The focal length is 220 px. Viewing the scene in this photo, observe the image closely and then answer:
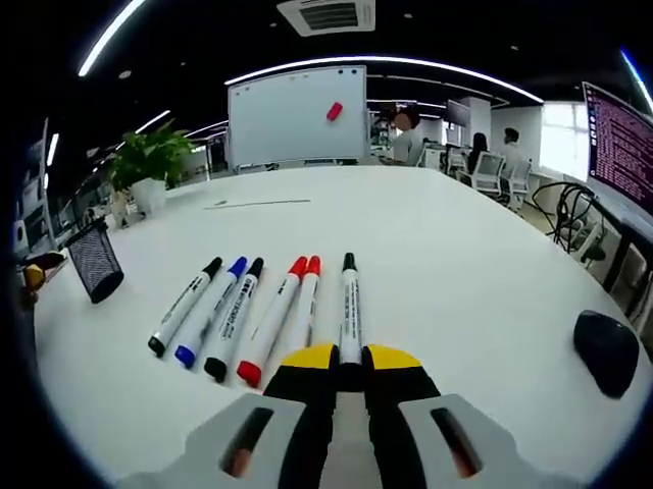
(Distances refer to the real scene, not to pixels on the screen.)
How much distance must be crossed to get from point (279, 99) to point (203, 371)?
1.46 metres

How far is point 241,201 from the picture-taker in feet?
1.61

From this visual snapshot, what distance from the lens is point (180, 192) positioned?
850 millimetres

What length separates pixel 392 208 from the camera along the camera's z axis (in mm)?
375

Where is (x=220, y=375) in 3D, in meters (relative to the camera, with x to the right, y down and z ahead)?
(-0.074, 0.079, 0.099)

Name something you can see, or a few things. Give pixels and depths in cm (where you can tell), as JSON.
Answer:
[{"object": "whiteboard", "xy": [296, 114], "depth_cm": 113.9}, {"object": "white table", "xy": [459, 245], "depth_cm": 24.0}, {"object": "black mouse", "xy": [607, 351]}, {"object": "pen holder", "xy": [94, 262]}]

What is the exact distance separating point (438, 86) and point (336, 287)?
588.5cm

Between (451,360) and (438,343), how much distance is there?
16 mm

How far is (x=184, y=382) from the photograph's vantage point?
9.1 centimetres

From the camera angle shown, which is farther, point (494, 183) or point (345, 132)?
point (494, 183)

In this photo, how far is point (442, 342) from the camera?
12.2cm

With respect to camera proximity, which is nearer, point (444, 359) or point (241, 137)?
point (444, 359)

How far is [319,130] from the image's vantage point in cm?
118.5

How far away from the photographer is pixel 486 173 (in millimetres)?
2263

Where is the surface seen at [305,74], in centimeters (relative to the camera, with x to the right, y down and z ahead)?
(-22.5, -107.8, 101.4)

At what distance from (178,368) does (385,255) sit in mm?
221

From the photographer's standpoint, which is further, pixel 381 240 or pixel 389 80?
pixel 389 80

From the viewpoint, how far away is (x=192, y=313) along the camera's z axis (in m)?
0.15
